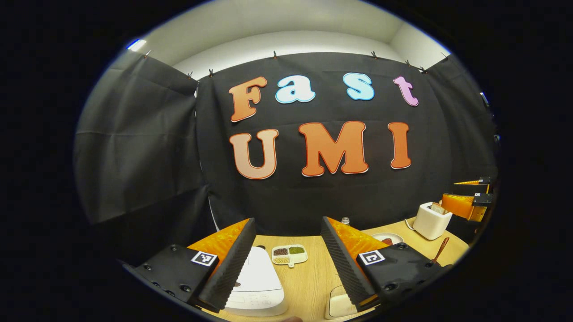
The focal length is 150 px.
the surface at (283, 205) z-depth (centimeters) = 83.6
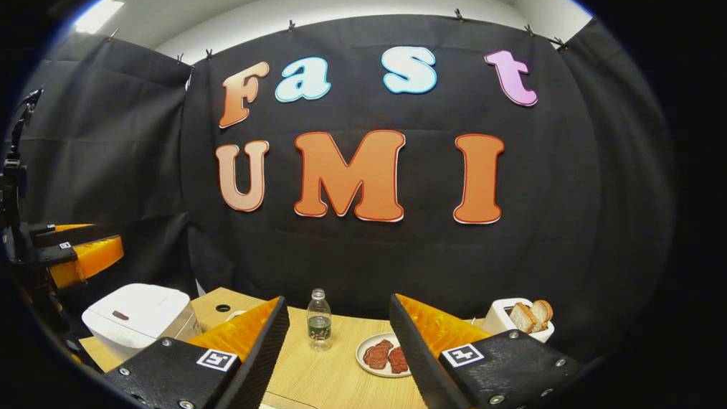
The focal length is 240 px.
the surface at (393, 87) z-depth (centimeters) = 67.5
